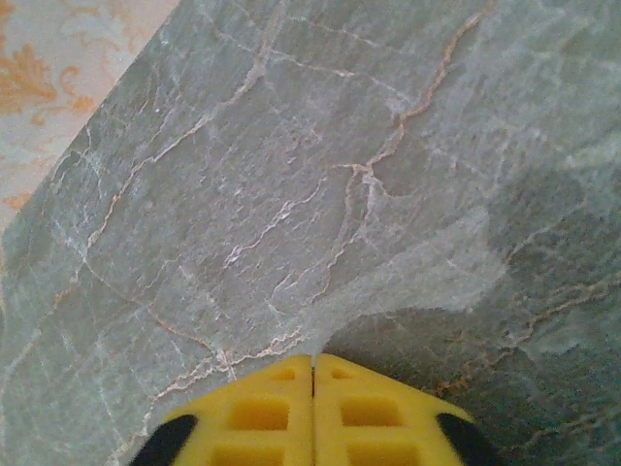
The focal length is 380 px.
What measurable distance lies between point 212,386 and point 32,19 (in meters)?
0.13

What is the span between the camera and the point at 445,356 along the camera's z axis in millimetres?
80

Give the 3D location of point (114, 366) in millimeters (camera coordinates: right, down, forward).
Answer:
(-75, 51, 141)

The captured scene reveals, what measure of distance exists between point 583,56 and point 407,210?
4.2cm

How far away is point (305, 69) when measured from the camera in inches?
3.82

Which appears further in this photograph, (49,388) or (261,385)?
(49,388)

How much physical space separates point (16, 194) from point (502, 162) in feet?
0.66

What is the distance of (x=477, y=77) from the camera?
0.250 ft

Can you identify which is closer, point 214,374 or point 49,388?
point 214,374

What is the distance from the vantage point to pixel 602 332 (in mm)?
66

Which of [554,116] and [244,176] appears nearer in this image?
[554,116]

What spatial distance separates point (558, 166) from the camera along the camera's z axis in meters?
0.07

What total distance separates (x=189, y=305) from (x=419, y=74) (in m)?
0.09

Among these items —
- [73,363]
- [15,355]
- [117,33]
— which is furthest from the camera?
[15,355]

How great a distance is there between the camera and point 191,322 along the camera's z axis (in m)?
0.12

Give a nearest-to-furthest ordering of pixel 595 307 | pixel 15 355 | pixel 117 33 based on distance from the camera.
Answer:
pixel 595 307
pixel 117 33
pixel 15 355

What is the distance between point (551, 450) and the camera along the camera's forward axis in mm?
70

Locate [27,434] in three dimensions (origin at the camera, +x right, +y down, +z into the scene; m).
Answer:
(-0.135, 0.096, 0.177)

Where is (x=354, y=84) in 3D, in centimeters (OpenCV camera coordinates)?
(1.0, -3.4, 9.0)

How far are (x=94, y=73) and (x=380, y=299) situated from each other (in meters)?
0.13

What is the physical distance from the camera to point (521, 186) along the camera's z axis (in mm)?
72

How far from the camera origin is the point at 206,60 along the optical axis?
0.12 meters

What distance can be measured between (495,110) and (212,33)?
0.280ft
